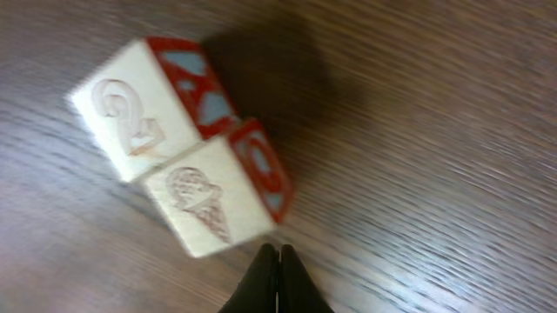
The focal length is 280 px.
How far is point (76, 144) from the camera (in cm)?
12.2
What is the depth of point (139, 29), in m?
0.101
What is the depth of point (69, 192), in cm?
13.2
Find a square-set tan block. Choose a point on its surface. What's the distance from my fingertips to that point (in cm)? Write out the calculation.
Where the fingertips would meet: pixel (275, 259), depth ≈ 9.5 cm
Square-set tan block: pixel (221, 191), depth ≈ 7.4 cm
Ahead = object depth - fingertip depth = 7.4 - 9.5 = -2.1 cm
Right of the fingertips ≈ -1.4 cm
Down from the fingertips ≈ -2.5 cm
Total distance = sqrt(ahead^2 + right^2 + down^2) = sqrt((-2.1)^2 + (-1.4)^2 + (-2.5)^2) = 3.6 cm
